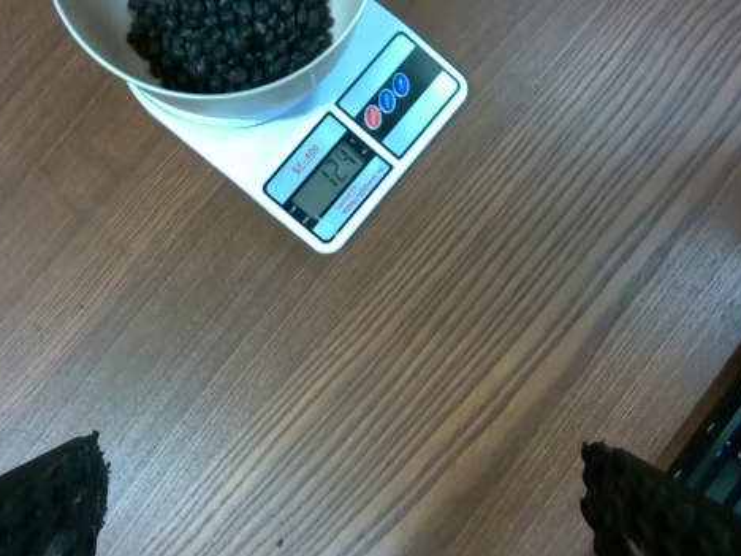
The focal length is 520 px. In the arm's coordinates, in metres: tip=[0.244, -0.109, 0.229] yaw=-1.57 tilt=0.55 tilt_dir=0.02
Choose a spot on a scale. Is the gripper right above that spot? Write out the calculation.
Scale: at (317, 160)
Where the gripper would land: (358, 374)
Gap right in the picture ~ -0.027 m
Gap up in the picture ~ 0.135 m
Picture right, in the arm's axes = (cos(yaw), sin(yaw)) = (cos(-1.57), sin(-1.57)) = (0.001, -1.000)
Picture up, in the arm's axes = (-sin(yaw), cos(yaw)) = (1.000, 0.001)
Move = gap right * picture right + gap up * picture up = -0.027 * (0.001, -1.000) + 0.135 * (1.000, 0.001) = (0.135, 0.027) m
Target = tip + move = (0.244, -0.109) + (0.135, 0.027) = (0.379, -0.082) m
Distance to move = sqrt(0.135**2 + 0.027**2) = 0.138 m
Lined up (within 0.02 m)? 0.138 >= 0.02, so no
